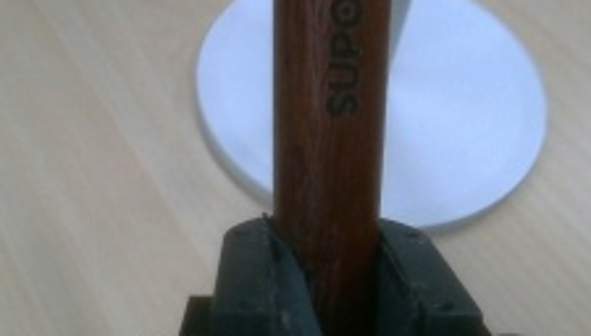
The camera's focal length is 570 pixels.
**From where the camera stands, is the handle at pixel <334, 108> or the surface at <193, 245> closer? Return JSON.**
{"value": "handle at pixel <334, 108>"}

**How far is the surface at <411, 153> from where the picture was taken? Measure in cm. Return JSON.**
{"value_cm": 32.2}

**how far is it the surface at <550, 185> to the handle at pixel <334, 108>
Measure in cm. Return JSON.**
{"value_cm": 28.3}

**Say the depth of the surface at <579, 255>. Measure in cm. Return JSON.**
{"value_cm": 30.8}

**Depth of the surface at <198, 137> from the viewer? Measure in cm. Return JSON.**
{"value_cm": 32.7}

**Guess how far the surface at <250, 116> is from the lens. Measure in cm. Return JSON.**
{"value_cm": 32.6}

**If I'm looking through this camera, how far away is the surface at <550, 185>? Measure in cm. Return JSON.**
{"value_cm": 33.3}

